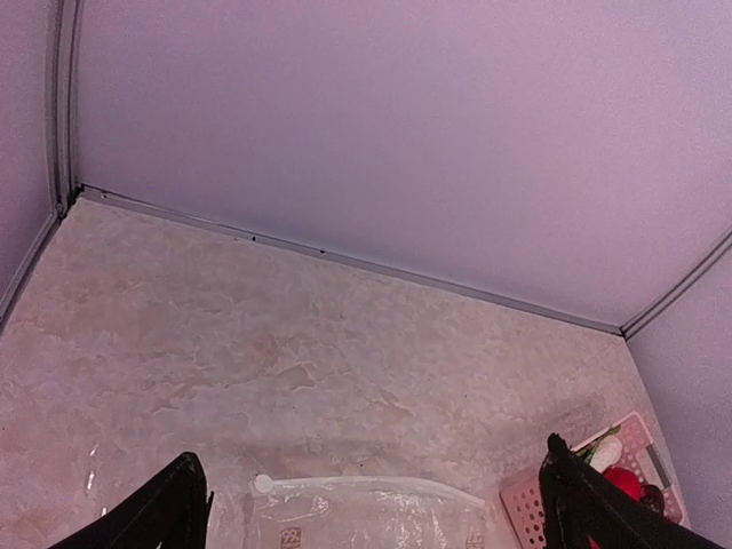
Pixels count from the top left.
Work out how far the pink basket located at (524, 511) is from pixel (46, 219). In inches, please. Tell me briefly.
Around 28.7 inches.
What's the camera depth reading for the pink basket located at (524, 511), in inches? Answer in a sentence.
The camera is 16.6 inches from the pink basket located at (524, 511).
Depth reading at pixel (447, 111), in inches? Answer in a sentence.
It's 17.8 inches away.
